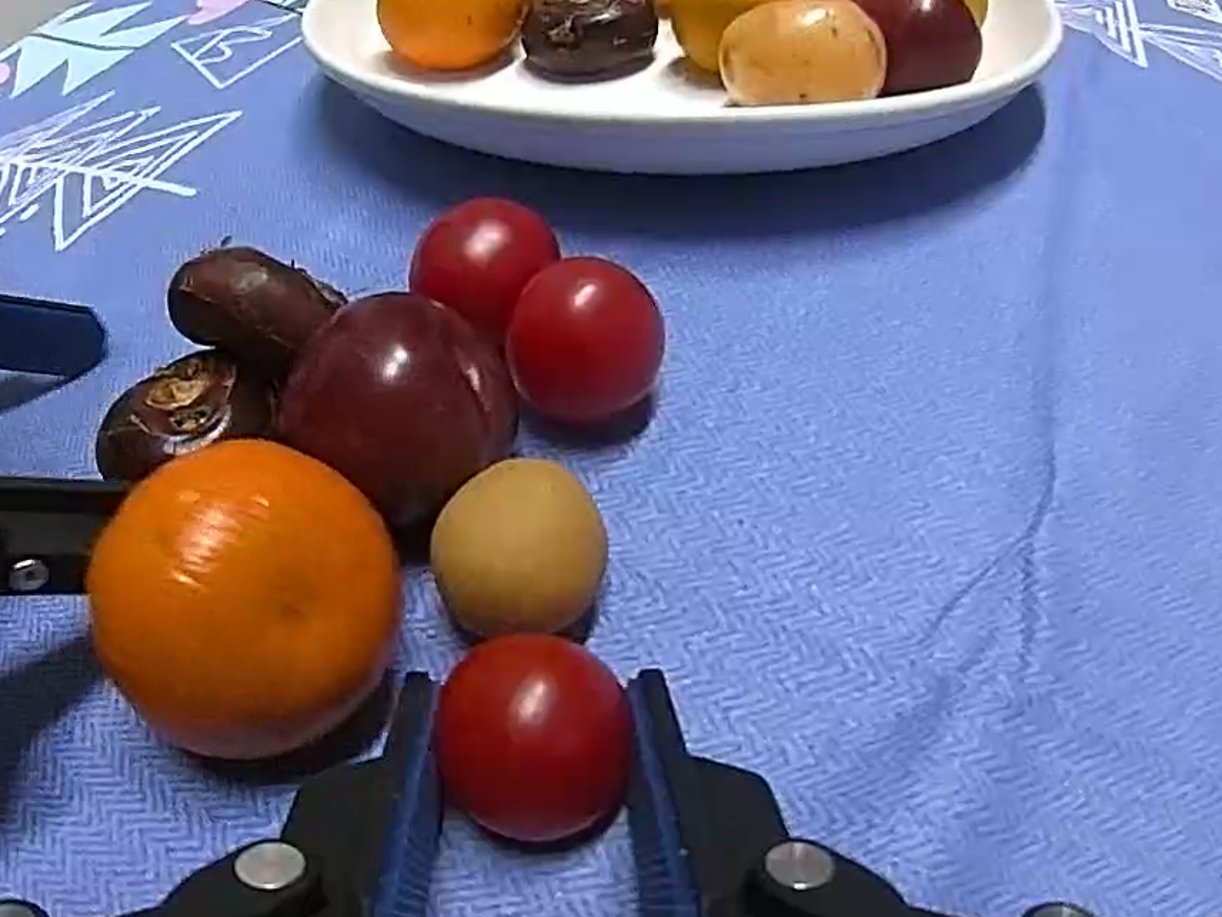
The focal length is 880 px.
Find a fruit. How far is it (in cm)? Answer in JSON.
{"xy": [244, 579], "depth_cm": 11.1}
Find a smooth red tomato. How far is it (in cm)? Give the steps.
Pixel: (530, 733)
Endpoints: (532, 634), (532, 843)
Apparent size = 843 - 634 = 209 px
Physical size: about 2.7 cm
Depth = focal length * physical size / apparent size = 880 * 2.7 / 209 = 11.4 cm
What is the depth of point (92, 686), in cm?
13.9
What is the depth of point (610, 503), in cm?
15.6
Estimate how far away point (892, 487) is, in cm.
14.9
